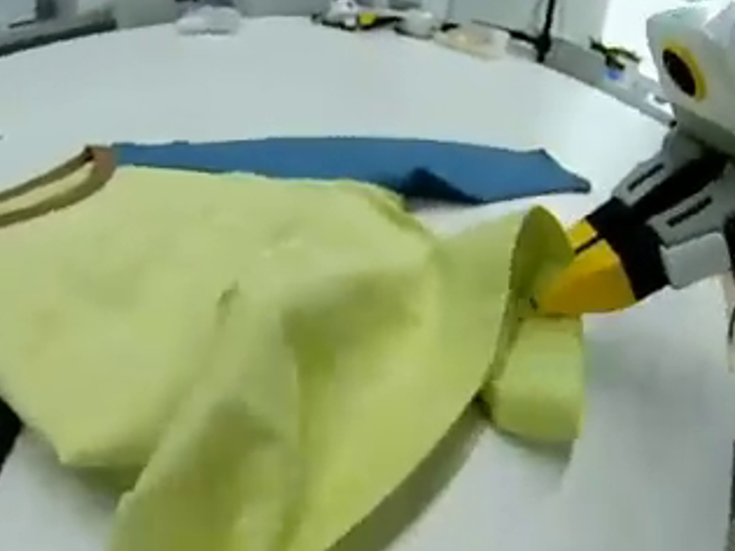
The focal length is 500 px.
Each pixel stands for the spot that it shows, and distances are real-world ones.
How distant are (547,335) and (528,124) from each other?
1.786 ft

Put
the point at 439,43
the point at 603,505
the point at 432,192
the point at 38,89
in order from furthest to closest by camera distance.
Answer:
the point at 439,43
the point at 38,89
the point at 432,192
the point at 603,505

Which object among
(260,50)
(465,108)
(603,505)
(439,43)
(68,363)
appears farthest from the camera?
(439,43)

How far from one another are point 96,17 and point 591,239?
7.737 ft

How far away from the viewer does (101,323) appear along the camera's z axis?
6.73 inches

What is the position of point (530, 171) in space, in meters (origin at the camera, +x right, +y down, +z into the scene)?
(0.166, -0.108, 0.475)

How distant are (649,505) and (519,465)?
71mm

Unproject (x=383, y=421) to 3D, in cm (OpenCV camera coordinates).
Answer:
(0.6, 4.6, 15.5)

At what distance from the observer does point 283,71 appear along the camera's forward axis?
64.7 centimetres

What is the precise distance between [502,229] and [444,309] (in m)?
0.042

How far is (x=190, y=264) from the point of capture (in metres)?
0.219

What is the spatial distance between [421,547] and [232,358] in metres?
0.086

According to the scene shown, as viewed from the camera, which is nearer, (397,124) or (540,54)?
(397,124)

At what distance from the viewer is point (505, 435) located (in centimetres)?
19.0

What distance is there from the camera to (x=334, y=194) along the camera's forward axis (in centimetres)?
31.5

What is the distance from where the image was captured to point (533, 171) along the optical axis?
18.90 inches

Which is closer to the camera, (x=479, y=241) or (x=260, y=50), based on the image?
(x=479, y=241)

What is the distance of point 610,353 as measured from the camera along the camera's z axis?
25.7cm

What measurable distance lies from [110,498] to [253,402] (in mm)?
64

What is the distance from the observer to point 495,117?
0.647 metres

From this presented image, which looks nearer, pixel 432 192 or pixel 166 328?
pixel 166 328

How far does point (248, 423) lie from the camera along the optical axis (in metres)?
0.117

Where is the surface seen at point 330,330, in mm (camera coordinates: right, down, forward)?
(-12, 18, 159)
